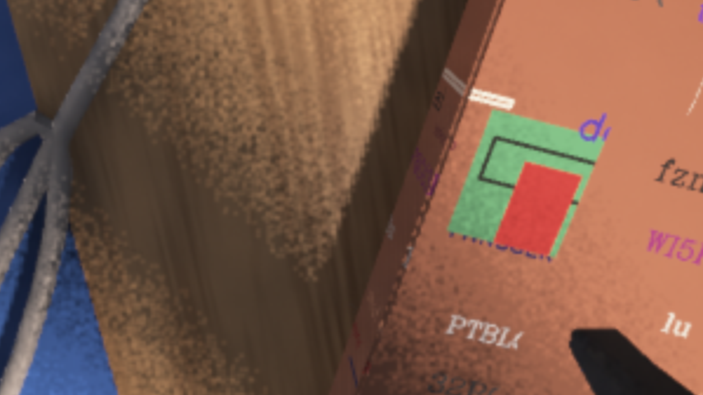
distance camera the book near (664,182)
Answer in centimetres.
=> about 18.6 centimetres
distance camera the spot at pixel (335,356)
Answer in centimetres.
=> about 21.4 centimetres
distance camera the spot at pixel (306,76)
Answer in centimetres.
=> about 18.8 centimetres
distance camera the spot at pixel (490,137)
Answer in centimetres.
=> about 17.8 centimetres
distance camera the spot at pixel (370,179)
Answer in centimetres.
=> about 19.9 centimetres
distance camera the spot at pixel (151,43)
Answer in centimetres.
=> about 18.1 centimetres
